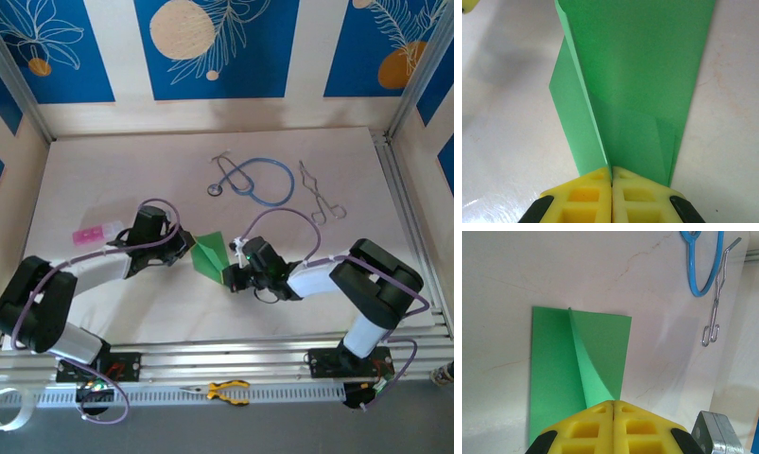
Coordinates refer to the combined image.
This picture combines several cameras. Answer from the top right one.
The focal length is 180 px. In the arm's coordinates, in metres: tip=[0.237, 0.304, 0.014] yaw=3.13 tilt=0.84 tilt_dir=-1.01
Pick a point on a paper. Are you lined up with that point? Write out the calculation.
Paper: at (643, 70)
Where the gripper would land if lowered vertically: (616, 176)
Gap right in the picture ≈ 0.019 m
Gap up in the picture ≈ 0.054 m
Picture right, in the arm's axes = (cos(yaw), sin(yaw)) = (cos(3.13), sin(3.13)) = (-1.000, 0.012)
Picture up, in the arm's axes = (-sin(yaw), cos(yaw)) = (-0.012, -1.000)
Move = gap right × picture right + gap up × picture up = 0.019 × (-1.000, 0.012) + 0.054 × (-0.012, -1.000) = (-0.020, -0.054) m
Goal = tip + move = (0.237, 0.304) + (-0.020, -0.054) = (0.217, 0.250) m
Length of the move = √((-0.020)² + (-0.054)²) = 0.058 m
Lined up (within 0.02 m)? 0.058 ≥ 0.02, so no
